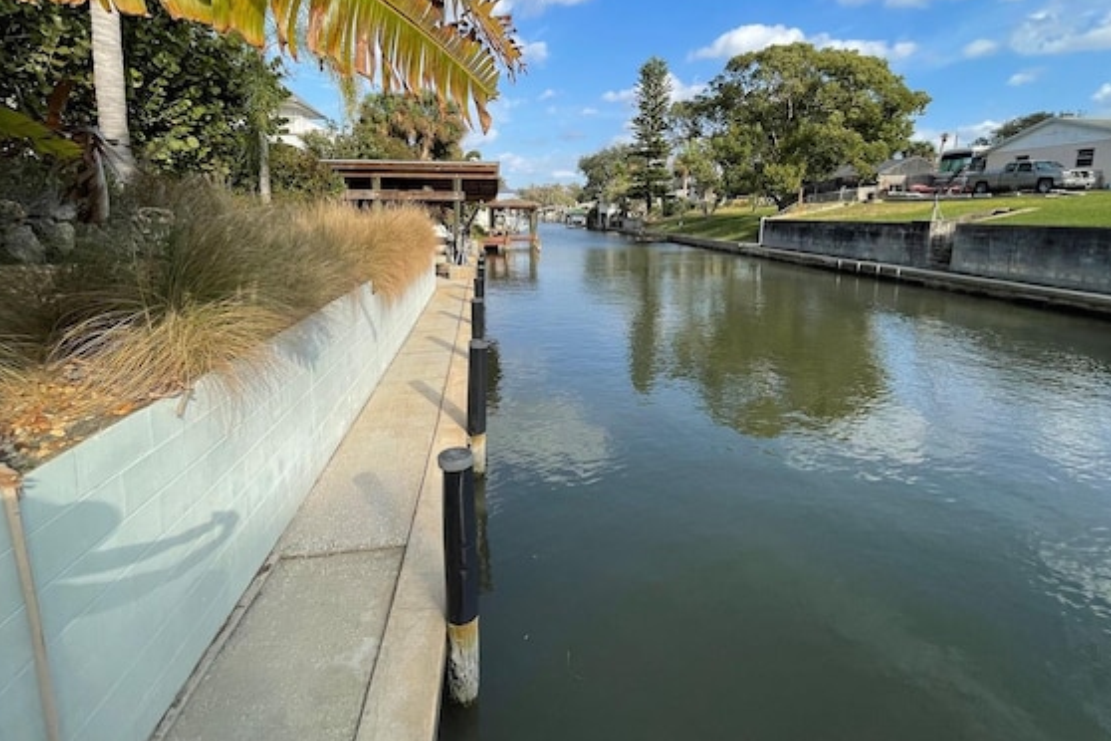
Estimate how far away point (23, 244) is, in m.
3.70
